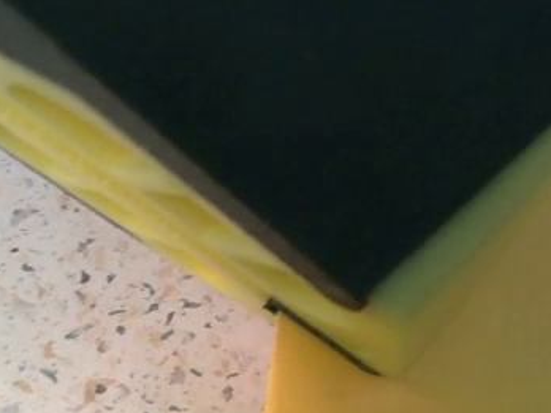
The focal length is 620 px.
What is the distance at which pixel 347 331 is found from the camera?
60 mm

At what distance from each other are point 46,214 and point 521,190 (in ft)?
0.345

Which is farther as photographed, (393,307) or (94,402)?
(94,402)

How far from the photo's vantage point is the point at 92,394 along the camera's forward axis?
0.374 feet

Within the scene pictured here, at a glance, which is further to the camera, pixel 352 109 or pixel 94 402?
pixel 94 402

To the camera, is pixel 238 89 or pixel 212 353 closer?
pixel 238 89

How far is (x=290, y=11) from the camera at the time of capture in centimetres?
3.8

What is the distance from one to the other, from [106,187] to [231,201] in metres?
0.023

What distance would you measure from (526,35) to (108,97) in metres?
0.034

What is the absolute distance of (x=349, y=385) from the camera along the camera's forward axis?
0.084m

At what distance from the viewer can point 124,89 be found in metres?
0.033

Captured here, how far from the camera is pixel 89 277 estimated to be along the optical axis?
0.126 metres

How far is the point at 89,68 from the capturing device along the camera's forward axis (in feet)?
0.106

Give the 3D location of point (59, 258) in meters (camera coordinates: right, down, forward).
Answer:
(-0.043, 0.011, 0.128)

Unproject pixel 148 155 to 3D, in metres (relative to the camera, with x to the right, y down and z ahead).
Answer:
(-0.008, -0.003, 0.039)

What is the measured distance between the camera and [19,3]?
3.0cm

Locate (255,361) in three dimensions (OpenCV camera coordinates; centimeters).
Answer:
(-0.4, 3.0, 12.0)

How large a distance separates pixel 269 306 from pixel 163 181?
1.22 inches

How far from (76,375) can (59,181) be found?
0.059 metres

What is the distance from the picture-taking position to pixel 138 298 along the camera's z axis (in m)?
0.125

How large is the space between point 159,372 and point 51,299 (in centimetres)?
2.6
